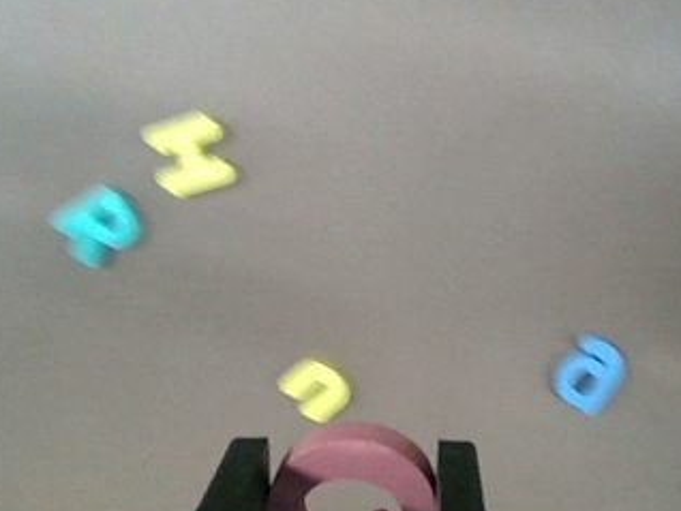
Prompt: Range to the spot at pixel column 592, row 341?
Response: 367 mm

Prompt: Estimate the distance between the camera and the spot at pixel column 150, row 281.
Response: 404 mm

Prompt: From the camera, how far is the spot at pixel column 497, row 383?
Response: 386 mm

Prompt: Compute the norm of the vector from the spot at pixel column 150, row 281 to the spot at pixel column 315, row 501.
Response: 132 mm

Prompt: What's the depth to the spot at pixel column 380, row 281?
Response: 386 mm

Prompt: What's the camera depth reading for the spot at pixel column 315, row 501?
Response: 410 mm

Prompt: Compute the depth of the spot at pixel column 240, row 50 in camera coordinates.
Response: 377 mm

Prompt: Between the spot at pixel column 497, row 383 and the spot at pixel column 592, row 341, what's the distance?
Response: 48 mm

